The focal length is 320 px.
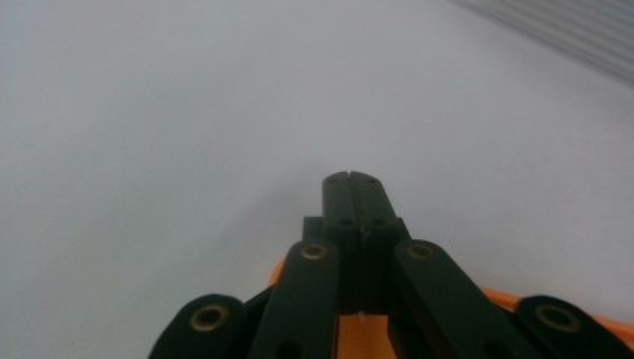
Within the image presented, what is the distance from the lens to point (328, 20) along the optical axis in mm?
164

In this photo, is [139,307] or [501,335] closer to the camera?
[501,335]

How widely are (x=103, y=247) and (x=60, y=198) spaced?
26mm

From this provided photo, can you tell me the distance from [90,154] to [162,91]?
0.037 m

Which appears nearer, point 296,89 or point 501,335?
point 501,335

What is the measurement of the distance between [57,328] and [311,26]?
156 millimetres

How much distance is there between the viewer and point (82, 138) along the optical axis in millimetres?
123

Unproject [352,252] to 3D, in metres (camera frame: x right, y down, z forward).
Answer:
(0.008, 0.016, 0.069)

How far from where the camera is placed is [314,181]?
0.401ft

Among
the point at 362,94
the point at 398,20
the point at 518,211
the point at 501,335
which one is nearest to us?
the point at 501,335

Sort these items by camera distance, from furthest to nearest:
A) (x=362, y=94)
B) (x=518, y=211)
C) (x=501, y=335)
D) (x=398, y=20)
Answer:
(x=398, y=20), (x=362, y=94), (x=518, y=211), (x=501, y=335)

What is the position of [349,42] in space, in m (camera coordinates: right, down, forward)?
(0.016, -0.067, 0.158)

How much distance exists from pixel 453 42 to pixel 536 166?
0.074m

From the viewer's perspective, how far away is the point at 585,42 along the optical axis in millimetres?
168

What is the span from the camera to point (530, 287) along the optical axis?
0.110 meters

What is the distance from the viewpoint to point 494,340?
0.143 ft

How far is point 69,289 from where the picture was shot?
9.9cm

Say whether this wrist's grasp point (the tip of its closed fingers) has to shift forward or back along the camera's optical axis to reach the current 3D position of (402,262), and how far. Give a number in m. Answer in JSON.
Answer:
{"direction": "back", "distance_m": 0.051}

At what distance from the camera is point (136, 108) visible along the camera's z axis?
131 mm

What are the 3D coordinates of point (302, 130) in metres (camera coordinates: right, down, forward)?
(-0.005, -0.020, 0.132)

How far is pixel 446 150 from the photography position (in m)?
0.134

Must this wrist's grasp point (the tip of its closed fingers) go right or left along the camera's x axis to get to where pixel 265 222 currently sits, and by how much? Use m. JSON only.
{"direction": "left", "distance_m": 0.029}

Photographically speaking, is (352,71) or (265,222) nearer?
(265,222)

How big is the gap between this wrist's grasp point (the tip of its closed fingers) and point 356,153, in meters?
0.025

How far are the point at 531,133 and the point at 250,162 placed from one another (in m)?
0.121

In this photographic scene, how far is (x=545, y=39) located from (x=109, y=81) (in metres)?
0.212

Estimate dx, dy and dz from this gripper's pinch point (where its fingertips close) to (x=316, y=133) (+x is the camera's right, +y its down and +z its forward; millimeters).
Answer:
(-11, -25, 20)
